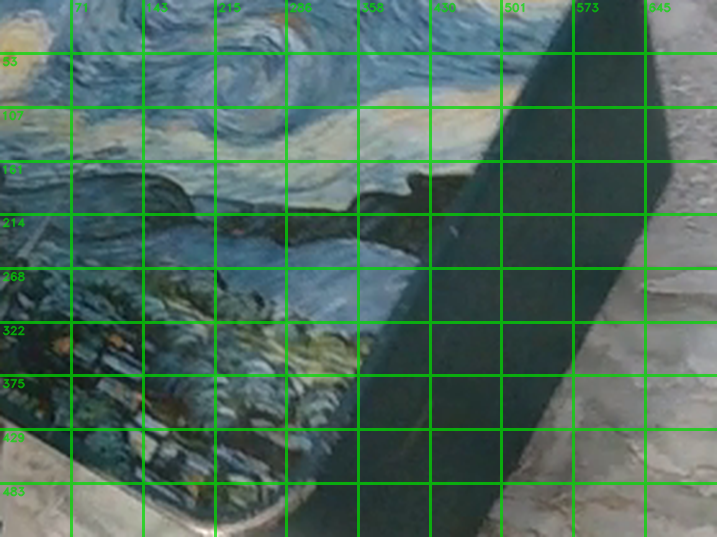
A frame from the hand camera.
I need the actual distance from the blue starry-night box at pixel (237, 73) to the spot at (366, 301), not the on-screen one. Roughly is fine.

6 cm

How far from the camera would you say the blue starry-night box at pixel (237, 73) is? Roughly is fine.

18 cm

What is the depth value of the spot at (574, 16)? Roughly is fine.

16 cm

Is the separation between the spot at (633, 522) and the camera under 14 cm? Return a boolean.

false

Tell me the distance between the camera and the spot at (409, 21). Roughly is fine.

17 cm

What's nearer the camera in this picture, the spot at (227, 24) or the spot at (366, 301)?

the spot at (366, 301)

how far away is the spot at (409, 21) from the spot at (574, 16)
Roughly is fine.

3 cm

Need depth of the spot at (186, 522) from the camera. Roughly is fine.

14 cm

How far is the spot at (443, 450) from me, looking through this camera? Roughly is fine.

17 cm

